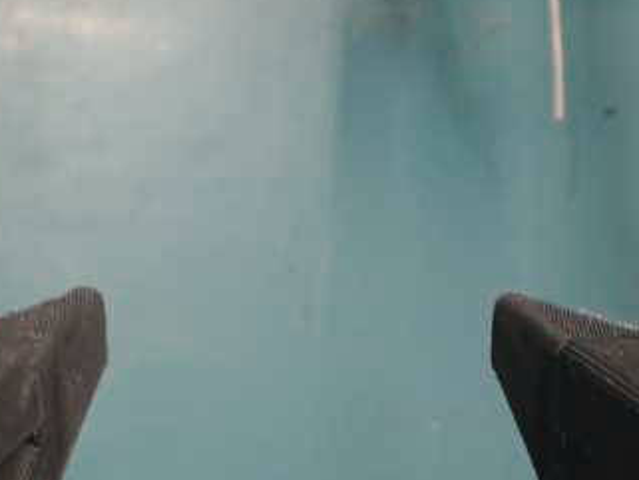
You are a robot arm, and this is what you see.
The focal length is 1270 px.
Estimate how far from the lens pixel (419, 393) is.
Answer:
31.0 centimetres.
Estimate how far from the lens pixel (261, 116) is.
Answer:
36.4 centimetres.
Estimate how far from the lens pixel (498, 317) is.
Answer:
16.2 centimetres.
